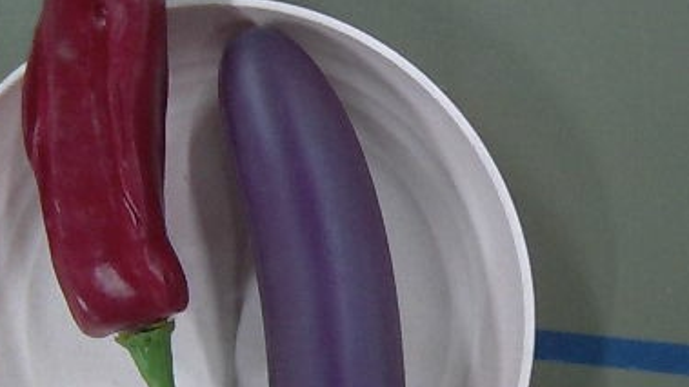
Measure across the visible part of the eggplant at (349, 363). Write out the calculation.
Actual size ≈ 3.8 cm
Edge pixels: (269, 371), (403, 359)
Size in the image = √((403 − 269)² + (371 − 359)²) = 135 px
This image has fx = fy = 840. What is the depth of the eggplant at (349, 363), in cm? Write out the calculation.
Depth = focal length × actual size ÷ size in the image = 840 × 3.8 ÷ 135 = 23.6 cm
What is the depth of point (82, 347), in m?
0.284
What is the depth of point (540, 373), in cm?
27.1
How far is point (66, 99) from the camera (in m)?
0.234
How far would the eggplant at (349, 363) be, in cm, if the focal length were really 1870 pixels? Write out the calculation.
Depth = focal length × actual size ÷ size in the image = 1870 × 3.8 ÷ 135 = 52.6 cm
